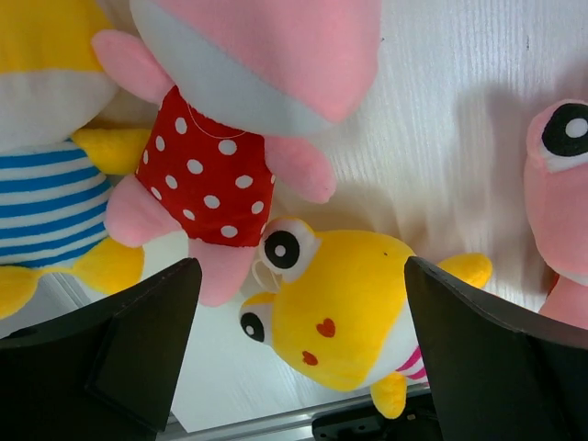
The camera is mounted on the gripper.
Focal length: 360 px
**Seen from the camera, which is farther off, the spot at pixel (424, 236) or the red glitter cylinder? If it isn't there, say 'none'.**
none

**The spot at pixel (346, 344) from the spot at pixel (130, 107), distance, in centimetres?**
19.4

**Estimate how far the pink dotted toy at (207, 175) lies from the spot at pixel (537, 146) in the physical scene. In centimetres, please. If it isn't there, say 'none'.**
17.3

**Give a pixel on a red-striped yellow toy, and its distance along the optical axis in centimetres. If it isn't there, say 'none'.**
(340, 313), 20.2cm

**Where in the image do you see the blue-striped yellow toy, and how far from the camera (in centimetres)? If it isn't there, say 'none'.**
(46, 184), 18.3cm

